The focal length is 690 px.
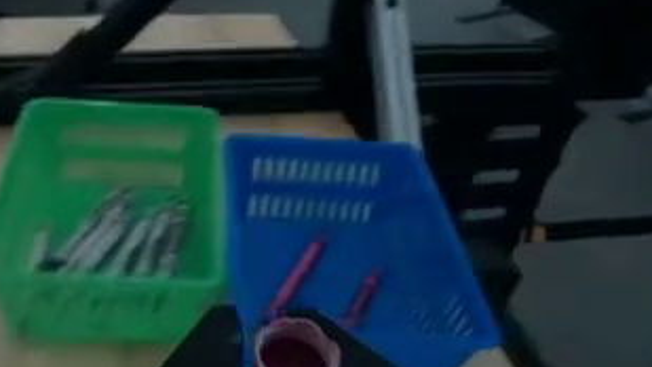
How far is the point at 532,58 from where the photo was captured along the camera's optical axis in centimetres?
61.8

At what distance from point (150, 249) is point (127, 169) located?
67mm

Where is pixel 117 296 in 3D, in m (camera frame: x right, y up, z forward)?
(-0.093, -0.050, 0.292)

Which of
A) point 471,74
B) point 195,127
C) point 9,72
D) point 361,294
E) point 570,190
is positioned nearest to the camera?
point 361,294

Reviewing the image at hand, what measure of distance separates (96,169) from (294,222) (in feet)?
0.415

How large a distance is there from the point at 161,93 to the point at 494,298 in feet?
0.864

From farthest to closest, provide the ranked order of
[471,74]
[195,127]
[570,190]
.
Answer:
[570,190]
[471,74]
[195,127]

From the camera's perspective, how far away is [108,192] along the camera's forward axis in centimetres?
40.7

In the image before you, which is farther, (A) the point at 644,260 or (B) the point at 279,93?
(A) the point at 644,260

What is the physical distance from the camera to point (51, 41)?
560mm

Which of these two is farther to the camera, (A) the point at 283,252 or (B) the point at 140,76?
(B) the point at 140,76

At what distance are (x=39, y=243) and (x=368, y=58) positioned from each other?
267mm

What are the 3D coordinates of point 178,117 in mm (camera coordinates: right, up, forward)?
(-89, 40, 402)

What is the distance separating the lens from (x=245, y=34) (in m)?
0.628

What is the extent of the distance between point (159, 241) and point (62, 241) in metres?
0.055

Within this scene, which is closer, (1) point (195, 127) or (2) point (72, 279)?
(2) point (72, 279)

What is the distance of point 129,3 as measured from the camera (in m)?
0.443

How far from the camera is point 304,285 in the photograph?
0.379m

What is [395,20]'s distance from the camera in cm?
48.6

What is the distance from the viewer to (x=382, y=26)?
0.480 meters

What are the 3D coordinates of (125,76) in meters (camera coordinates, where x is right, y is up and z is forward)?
(-0.151, 0.080, 0.502)

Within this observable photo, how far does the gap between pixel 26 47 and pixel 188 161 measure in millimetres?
229

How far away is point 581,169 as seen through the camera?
216.3cm
